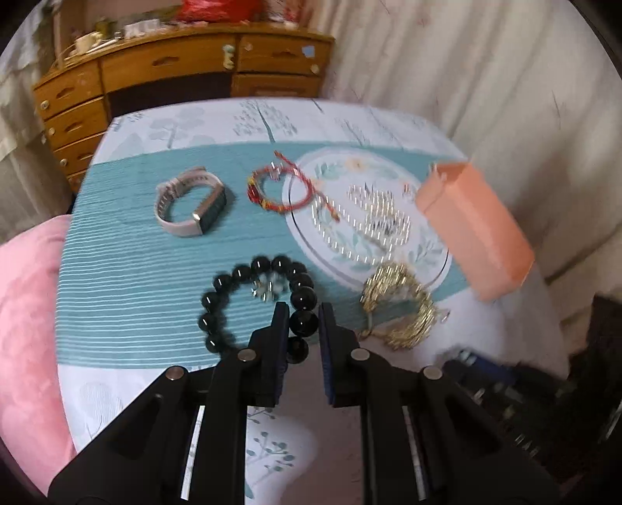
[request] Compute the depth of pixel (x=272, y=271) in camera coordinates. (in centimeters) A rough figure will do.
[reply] 17 cm
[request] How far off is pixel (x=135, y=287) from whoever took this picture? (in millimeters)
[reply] 146 mm
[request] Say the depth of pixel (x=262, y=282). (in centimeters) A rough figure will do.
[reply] 17 cm
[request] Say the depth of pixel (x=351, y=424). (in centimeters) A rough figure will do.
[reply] 13 cm
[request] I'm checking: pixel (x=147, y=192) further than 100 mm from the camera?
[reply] yep
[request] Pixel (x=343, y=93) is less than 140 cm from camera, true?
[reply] yep
